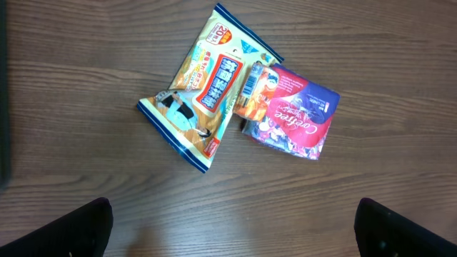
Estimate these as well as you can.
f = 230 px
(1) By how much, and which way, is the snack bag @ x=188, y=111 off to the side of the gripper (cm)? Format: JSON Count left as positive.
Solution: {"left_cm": 5.9}
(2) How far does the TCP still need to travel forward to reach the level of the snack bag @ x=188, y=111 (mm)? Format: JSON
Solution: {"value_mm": 240}
